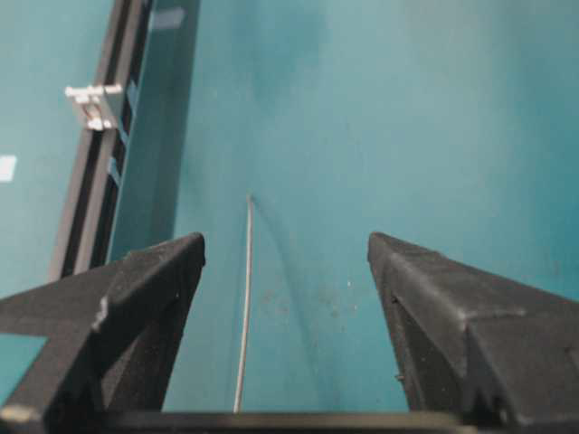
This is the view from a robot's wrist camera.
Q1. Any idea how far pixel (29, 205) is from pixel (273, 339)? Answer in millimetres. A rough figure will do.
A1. 163

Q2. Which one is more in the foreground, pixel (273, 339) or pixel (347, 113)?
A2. pixel (273, 339)

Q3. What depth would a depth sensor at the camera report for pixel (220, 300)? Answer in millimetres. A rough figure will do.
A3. 302

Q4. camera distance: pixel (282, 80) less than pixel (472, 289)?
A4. no

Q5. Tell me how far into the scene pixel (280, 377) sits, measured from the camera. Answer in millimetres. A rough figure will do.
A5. 280

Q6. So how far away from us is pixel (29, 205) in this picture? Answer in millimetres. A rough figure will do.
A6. 336

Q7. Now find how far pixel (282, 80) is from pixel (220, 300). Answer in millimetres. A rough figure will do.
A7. 155

